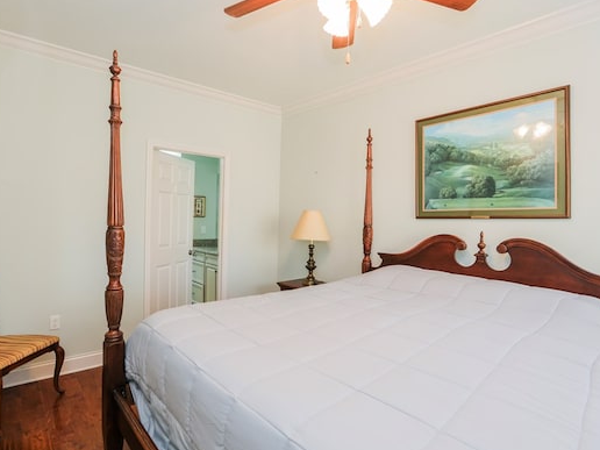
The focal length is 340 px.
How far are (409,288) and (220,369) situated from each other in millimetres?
1516

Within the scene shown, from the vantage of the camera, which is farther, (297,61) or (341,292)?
(297,61)

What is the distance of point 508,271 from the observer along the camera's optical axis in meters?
2.26

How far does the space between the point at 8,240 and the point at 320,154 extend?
2.71 meters

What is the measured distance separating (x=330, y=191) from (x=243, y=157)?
1018 millimetres

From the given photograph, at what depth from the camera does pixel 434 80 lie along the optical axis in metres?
2.71

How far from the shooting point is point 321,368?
107 centimetres

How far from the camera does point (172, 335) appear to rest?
53.1 inches

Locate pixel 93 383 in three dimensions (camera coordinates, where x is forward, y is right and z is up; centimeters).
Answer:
(248, -155, -118)

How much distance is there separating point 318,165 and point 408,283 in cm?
168

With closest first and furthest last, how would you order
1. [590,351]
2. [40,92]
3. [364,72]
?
[590,351] < [40,92] < [364,72]

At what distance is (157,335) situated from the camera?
4.56ft

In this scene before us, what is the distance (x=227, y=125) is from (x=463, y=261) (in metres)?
2.51

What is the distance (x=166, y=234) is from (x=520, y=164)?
2.93 meters

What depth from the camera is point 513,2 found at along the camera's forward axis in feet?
6.58

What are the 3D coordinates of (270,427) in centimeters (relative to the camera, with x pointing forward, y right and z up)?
(83, -7, -49)

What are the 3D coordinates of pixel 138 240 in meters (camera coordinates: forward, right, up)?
(2.94, -1.43, -0.13)

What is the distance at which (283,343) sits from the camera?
1.27m

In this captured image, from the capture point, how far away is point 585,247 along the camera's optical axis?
6.79 ft

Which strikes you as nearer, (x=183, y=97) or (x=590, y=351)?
(x=590, y=351)

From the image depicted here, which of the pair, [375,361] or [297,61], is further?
[297,61]

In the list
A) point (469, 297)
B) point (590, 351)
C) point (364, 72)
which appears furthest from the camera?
point (364, 72)

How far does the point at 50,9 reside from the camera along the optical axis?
199 centimetres
